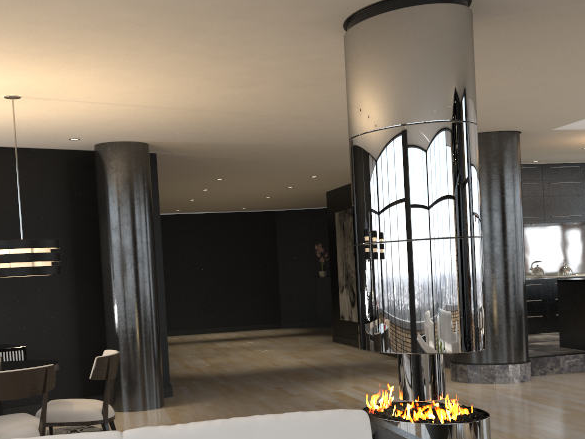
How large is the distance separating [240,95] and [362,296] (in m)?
2.66

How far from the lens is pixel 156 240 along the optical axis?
32.5ft

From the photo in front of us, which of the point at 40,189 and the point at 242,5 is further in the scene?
the point at 40,189

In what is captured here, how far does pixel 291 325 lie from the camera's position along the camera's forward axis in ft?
66.7

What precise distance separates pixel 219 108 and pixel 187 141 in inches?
71.5

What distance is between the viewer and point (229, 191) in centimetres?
1516

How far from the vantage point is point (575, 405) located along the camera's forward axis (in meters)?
7.80

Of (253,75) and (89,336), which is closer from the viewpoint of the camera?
(253,75)

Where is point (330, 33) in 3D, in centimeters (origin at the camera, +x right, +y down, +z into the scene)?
(23, -108, 531)

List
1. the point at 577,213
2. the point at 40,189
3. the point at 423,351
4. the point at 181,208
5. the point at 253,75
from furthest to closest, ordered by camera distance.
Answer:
the point at 181,208 > the point at 577,213 > the point at 40,189 > the point at 253,75 > the point at 423,351

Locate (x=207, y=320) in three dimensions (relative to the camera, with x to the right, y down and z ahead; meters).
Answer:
(-1.93, 2.30, 20.00)

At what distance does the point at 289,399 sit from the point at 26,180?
3.50m

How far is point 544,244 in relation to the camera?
13720 mm

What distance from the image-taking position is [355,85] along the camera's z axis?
4907 mm

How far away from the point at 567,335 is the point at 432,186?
6838mm

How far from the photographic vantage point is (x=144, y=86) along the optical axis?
21.4 feet

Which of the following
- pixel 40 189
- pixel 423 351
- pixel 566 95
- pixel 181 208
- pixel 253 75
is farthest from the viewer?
pixel 181 208

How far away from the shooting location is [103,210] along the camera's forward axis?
9081 mm

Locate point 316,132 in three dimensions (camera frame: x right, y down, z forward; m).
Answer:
(0.25, -0.87, 9.07)

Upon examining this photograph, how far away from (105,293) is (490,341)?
13.6ft

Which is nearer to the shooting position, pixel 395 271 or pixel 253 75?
pixel 395 271

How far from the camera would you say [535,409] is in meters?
7.71

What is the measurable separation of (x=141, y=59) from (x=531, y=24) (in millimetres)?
2405
